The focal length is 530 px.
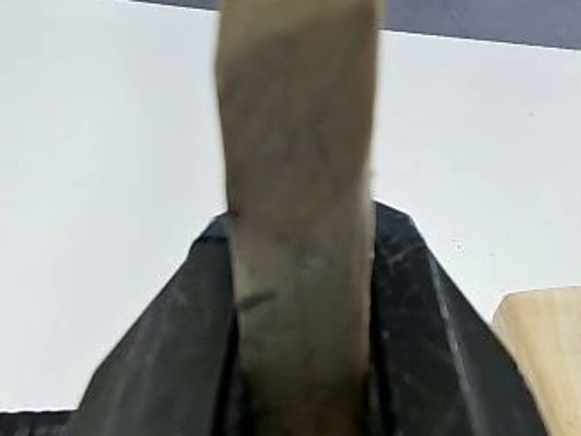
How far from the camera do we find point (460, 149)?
301mm

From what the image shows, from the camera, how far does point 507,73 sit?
38.4 cm

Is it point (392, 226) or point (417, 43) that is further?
point (417, 43)

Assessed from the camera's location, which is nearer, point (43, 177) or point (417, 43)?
point (43, 177)

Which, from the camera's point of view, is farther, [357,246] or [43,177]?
[43,177]

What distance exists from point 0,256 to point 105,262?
39 mm

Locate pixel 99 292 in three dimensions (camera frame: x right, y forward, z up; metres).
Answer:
(-0.071, 0.209, -0.028)

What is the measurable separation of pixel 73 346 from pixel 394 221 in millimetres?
149

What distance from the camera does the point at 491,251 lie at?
0.239 metres

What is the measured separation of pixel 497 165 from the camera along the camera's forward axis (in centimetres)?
29.4

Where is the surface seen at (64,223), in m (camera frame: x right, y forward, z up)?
(-0.095, 0.234, -0.002)

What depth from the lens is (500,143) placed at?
1.019ft

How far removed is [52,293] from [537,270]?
199mm

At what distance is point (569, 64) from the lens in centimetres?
40.7

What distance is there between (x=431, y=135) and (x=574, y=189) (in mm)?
84

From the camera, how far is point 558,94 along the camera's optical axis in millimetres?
367

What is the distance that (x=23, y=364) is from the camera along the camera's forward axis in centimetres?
18.5

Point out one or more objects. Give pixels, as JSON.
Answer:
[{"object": "crossbar", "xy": [299, 87]}]
